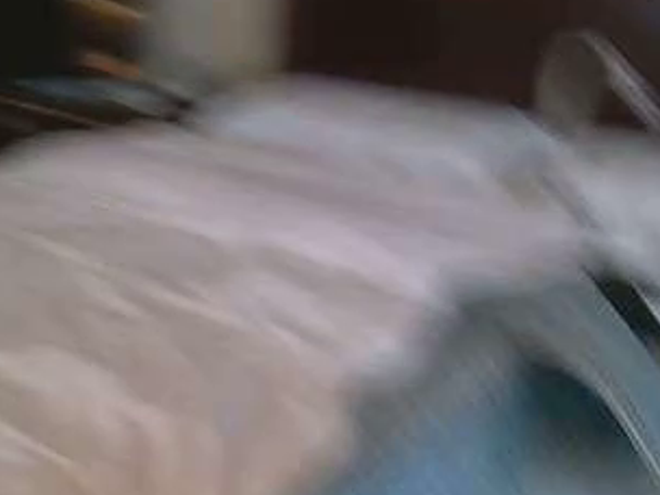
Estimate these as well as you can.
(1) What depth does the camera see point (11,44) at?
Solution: 3536 mm
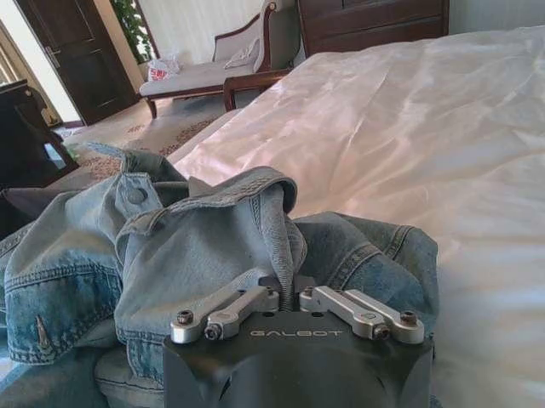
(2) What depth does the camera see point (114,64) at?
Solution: 4608 mm
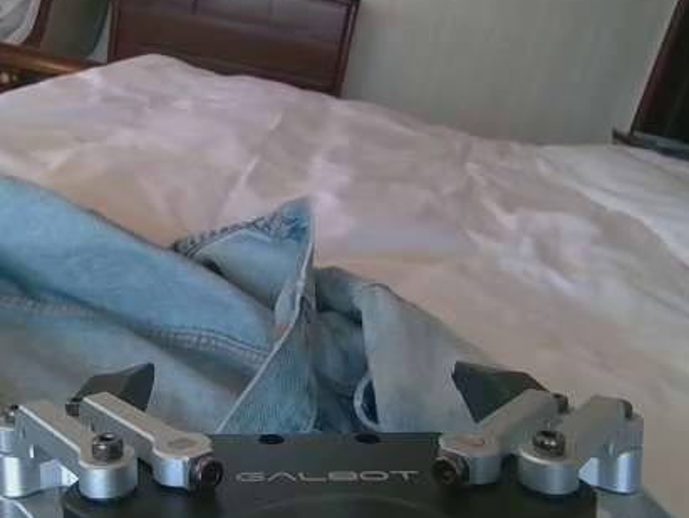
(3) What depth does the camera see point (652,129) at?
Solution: 3571 mm
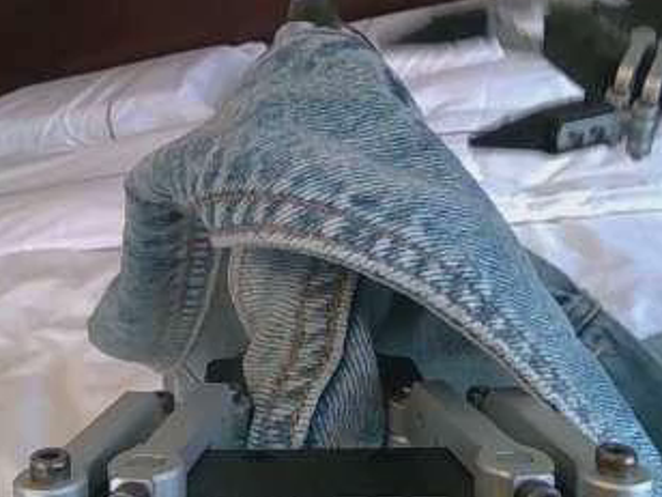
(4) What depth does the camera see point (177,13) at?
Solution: 2120 mm
